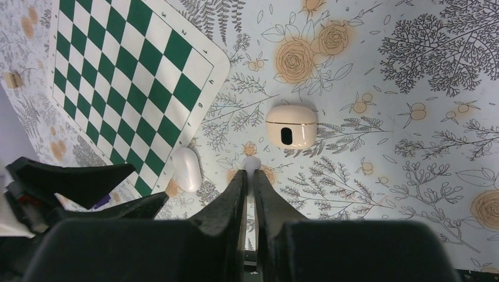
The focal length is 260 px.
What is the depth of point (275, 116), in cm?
26.0
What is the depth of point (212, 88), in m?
0.312
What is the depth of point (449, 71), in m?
0.198
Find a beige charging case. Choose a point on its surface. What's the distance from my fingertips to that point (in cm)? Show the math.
Where the fingertips would meet: pixel (250, 175), depth ≈ 14.9 cm
Beige charging case: pixel (292, 120), depth ≈ 25.0 cm
Ahead = object depth - fingertip depth = 25.0 - 14.9 = 10.1 cm
Right of the fingertips ≈ 4.0 cm
Down from the fingertips ≈ -4.2 cm
Straight-line distance = sqrt(ahead^2 + right^2 + down^2) = sqrt(10.1^2 + 4.0^2 + (-4.2)^2) = 11.6 cm
